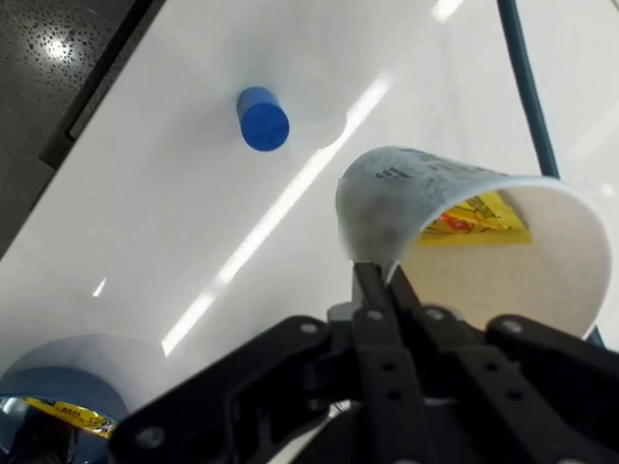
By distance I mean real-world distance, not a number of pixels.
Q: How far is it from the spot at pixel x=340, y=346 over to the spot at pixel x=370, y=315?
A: 1.2 centimetres.
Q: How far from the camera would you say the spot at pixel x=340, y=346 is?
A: 12.3 centimetres.
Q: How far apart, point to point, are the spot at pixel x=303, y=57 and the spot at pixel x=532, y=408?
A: 28.9 centimetres.
